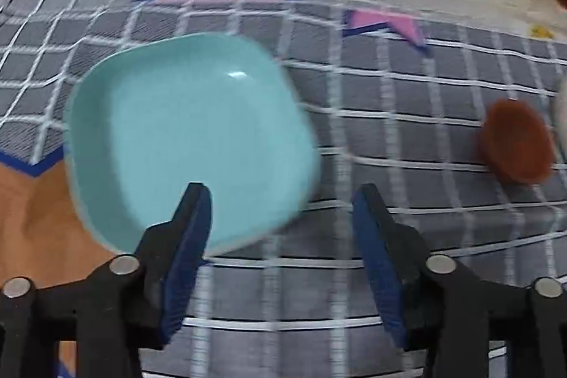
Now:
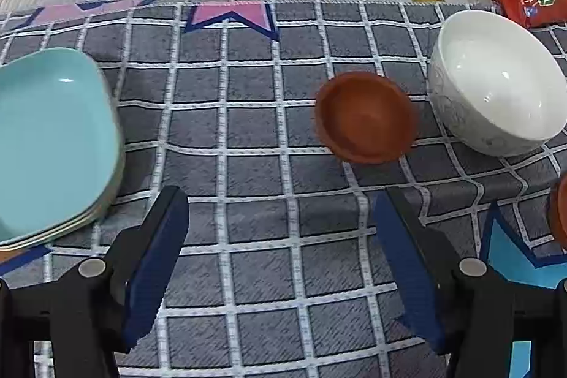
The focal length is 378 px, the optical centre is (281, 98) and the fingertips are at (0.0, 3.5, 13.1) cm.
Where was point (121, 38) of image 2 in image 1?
[279, 32]
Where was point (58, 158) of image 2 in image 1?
[223, 158]
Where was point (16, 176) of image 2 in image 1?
[164, 174]
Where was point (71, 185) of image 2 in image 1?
[241, 188]
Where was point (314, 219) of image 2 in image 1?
[483, 231]
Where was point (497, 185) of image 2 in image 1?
out of view
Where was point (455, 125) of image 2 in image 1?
out of view
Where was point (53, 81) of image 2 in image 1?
[216, 69]
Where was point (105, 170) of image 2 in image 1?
[294, 175]
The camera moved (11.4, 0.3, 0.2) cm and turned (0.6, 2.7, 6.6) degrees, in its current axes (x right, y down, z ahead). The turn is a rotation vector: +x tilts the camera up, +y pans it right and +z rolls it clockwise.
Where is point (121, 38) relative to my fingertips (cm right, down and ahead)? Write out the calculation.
Match in image 1: (279, 32)
Lens distortion: too large to triangulate
Depth by eye ≈ 29.8 cm
Right of the camera ≈ -13.6 cm
Down from the camera ≈ -5.0 cm
Offset = (right, down, depth) − fingertips = (-13.6, -5.0, 29.8) − (0.0, 3.5, 13.1) = (-13.6, -8.5, 16.7) cm
Would the fingertips close on that exact spot? no
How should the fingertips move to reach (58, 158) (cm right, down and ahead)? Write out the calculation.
Match in image 1: (223, 158)
Lens distortion: too large to triangulate
Depth by eye ≈ 23.1 cm
Right of the camera ≈ -15.8 cm
Down from the camera ≈ 4.3 cm
Offset = (right, down, depth) − fingertips = (-15.8, 4.3, 23.1) − (0.0, 3.5, 13.1) = (-15.8, 0.8, 10.0) cm
Would the fingertips close on that exact spot? no
